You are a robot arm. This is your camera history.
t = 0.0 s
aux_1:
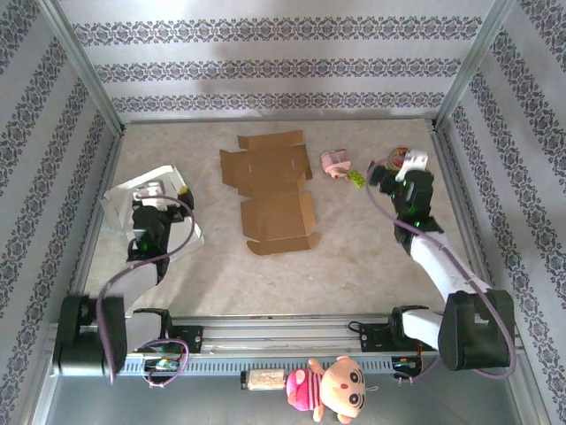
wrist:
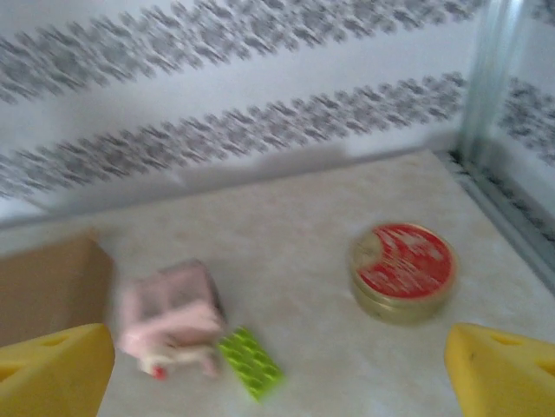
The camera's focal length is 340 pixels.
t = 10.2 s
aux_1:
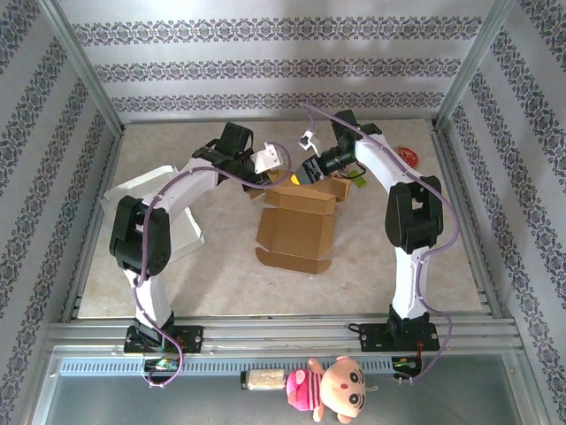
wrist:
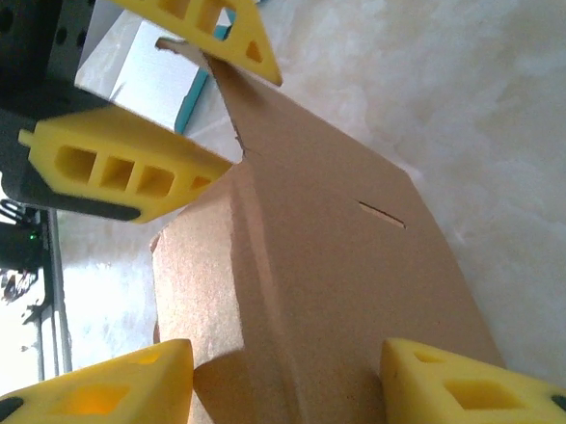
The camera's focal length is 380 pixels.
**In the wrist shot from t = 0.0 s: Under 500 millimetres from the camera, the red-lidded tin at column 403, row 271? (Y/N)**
Y.

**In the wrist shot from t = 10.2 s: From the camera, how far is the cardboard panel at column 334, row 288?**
In camera coordinates, the cardboard panel at column 334, row 288 has a depth of 98 millimetres.

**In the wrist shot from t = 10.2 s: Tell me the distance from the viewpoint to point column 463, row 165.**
From where the picture was taken, point column 463, row 165 is about 222 millimetres away.

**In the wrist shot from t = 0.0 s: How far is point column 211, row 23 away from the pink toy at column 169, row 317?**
Going straight from point column 211, row 23 to the pink toy at column 169, row 317 covers 322 millimetres.

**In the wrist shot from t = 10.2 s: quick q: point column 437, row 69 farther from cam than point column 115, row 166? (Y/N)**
Y.

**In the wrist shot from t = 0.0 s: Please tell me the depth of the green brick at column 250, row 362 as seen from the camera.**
Along the camera's viewing axis, the green brick at column 250, row 362 is 296 millimetres out.

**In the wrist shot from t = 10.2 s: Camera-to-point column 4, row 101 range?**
The distance between the camera and point column 4, row 101 comes out to 108 millimetres.

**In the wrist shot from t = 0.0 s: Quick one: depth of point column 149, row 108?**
The depth of point column 149, row 108 is 444 millimetres.

